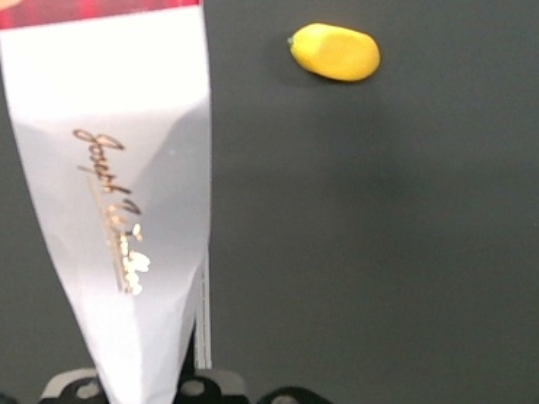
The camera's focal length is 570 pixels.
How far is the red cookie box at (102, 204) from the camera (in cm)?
11.9
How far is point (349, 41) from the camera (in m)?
0.521
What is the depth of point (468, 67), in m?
0.543
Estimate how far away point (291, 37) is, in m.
0.545
